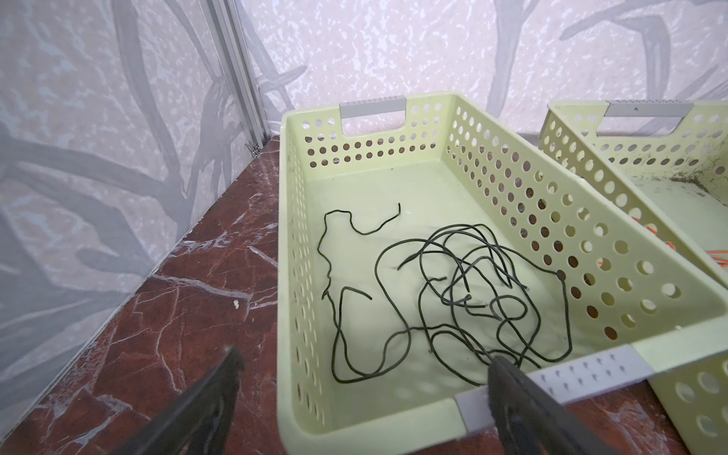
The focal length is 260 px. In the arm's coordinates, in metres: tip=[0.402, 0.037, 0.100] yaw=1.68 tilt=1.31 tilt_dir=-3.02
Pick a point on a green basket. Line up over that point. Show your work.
Green basket: at (453, 166)
Spot straight below the gripper: (367, 435)
Offset right in the image ≈ 0.120 m
Offset up in the image ≈ 0.257 m
Image right, in the arm's axes = (cos(yaw), sin(yaw)) = (cos(1.68), sin(1.68)) = (-0.109, 0.994)
Image up, in the arm's axes = (-sin(yaw), cos(yaw)) = (-0.994, -0.109)
Move = offset right × image right + offset up × image up = 0.120 × (-0.109, 0.994) + 0.257 × (-0.994, -0.109) = (-0.269, 0.091) m
Target = tip + move = (0.402, 0.037) + (-0.269, 0.091) = (0.133, 0.128) m
Distance to move = √((-0.269)² + 0.091²) = 0.284 m
Lined up before moving (within 0.02 m)? 0.284 ≥ 0.02, so no
